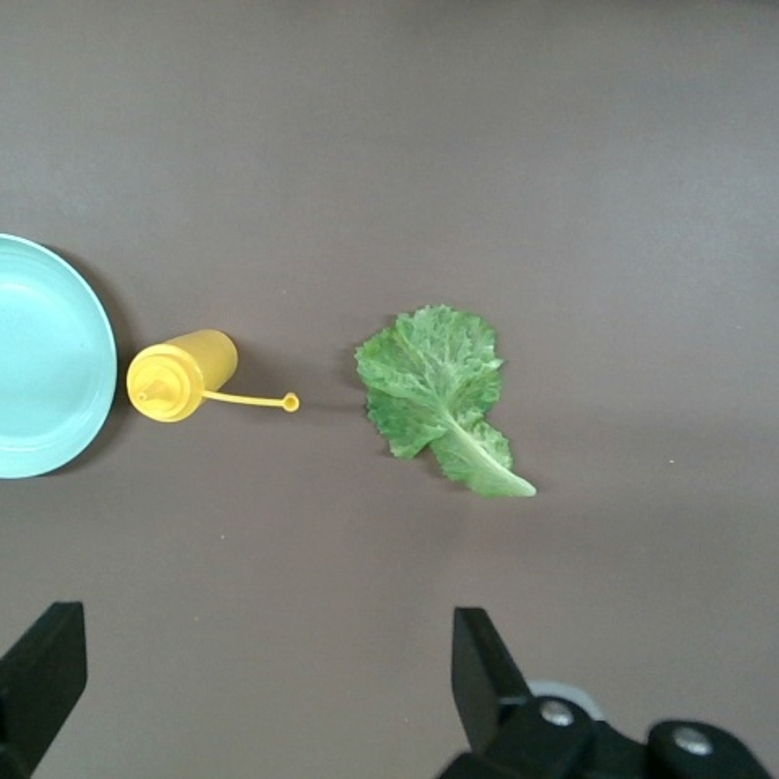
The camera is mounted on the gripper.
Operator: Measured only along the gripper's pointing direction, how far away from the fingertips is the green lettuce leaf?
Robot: 33.5 cm
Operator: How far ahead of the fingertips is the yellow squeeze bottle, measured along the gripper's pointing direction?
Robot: 21.3 cm
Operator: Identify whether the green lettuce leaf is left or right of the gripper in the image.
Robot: right
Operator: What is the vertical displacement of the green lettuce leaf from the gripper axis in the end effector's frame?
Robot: up: 3.9 cm
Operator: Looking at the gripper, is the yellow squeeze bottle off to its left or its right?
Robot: left
